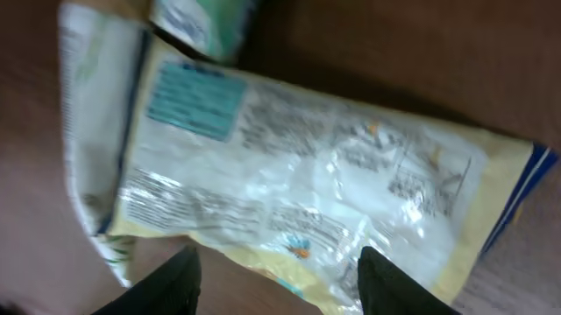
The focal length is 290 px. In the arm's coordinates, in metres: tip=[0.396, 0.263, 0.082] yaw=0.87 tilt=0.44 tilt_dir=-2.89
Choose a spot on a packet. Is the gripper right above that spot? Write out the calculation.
Packet: at (308, 176)
Where the gripper would land: (315, 208)
Error right in the picture ≈ -0.004 m
Error up in the picture ≈ 0.017 m
Picture right, in the arm's axes = (cos(yaw), sin(yaw)) = (cos(0.87), sin(0.87)) = (0.645, 0.764)
Picture up, in the arm's axes = (-sin(yaw), cos(yaw)) = (-0.764, 0.645)
Move = error right × picture right + error up × picture up = -0.004 × (0.645, 0.764) + 0.017 × (-0.764, 0.645) = (-0.016, 0.008) m
Goal = tip + move = (0.396, 0.263) + (-0.016, 0.008) = (0.380, 0.271) m
Length of the move = √((-0.016)² + 0.008²) = 0.018 m
Lined up (within 0.02 m)? 0.018 < 0.02, so yes
